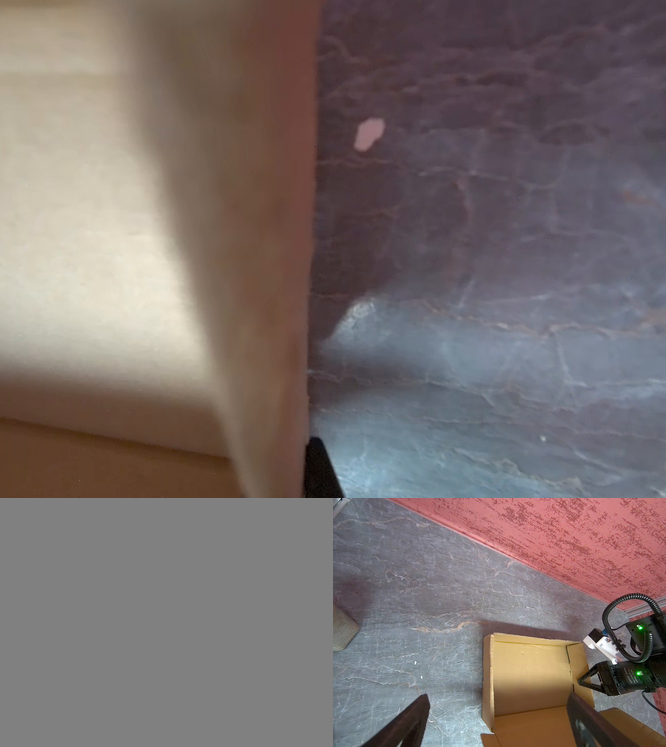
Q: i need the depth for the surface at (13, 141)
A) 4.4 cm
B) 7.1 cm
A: B)
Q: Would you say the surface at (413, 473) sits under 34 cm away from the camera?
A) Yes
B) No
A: A)
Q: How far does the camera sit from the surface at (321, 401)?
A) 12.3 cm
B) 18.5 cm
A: A)
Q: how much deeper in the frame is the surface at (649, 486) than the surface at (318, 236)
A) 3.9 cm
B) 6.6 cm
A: A)
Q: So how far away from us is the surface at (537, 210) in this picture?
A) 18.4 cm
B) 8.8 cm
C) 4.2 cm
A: B)
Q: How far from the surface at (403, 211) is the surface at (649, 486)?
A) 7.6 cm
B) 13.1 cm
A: B)
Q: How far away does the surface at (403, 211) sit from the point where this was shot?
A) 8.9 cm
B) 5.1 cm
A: A)
